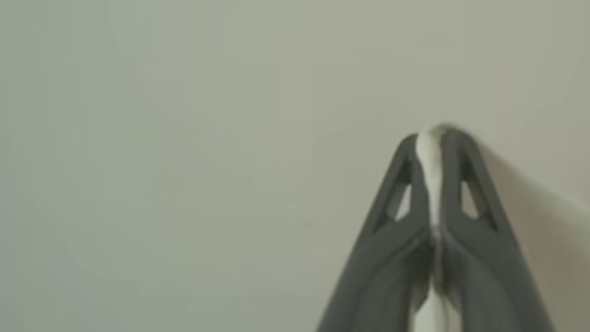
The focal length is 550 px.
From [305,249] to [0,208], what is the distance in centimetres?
28.2

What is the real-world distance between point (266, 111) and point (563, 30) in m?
0.205

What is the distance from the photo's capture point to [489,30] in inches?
11.92

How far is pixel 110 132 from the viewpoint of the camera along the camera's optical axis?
1.536ft

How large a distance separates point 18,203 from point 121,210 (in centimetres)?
9.3

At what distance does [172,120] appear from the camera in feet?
1.431

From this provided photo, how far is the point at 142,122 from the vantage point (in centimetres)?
45.3

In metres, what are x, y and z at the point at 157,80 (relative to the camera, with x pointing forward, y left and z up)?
(0.423, 0.093, 0.061)

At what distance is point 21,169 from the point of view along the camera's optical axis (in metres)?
0.519

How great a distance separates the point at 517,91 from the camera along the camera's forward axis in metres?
0.318

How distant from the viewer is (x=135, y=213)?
504 mm

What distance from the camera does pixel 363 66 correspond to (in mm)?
344

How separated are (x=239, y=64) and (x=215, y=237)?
0.161 meters

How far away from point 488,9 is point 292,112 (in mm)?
152

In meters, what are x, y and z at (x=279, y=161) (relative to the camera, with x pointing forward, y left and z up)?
(0.411, 0.009, 0.004)

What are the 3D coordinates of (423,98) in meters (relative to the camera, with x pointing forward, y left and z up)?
(0.332, -0.079, 0.042)

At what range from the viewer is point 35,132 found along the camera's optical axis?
1.629 feet
